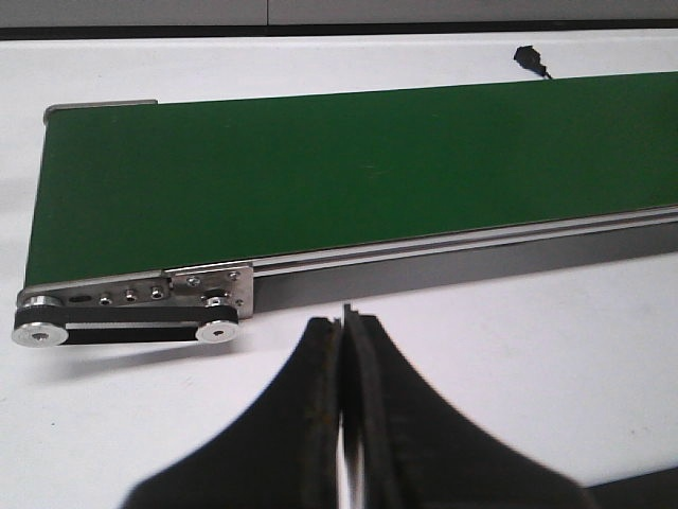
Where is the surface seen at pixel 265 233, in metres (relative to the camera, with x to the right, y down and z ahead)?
(-0.048, 0.002, 0.335)

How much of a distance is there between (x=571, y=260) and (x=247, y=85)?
34.6 centimetres

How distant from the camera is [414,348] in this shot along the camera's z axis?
375 millimetres

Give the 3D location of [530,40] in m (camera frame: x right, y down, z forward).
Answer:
(0.228, -0.228, 0.628)

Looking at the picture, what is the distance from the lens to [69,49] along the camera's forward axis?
1.731 ft

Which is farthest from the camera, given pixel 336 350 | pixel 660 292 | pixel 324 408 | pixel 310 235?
pixel 660 292

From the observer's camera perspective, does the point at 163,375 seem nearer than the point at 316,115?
Yes

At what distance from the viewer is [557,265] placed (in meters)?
0.432

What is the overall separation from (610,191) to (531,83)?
0.412ft

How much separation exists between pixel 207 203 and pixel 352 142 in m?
0.119

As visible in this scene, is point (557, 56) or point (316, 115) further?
point (557, 56)

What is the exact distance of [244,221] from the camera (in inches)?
13.39

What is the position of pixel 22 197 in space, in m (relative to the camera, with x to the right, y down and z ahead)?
(-0.252, -0.026, 0.416)

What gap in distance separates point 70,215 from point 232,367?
0.142 meters

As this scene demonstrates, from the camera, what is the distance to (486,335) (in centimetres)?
38.7

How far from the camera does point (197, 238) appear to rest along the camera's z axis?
32.8 cm

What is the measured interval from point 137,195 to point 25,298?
0.090 m

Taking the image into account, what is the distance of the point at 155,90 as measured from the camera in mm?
505

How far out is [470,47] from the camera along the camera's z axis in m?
0.607

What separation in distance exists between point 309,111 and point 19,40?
33.6cm

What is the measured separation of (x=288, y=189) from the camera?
36.0 cm

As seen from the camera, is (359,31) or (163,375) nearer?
(163,375)

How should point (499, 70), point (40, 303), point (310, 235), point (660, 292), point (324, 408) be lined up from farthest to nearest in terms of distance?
point (499, 70), point (660, 292), point (310, 235), point (40, 303), point (324, 408)
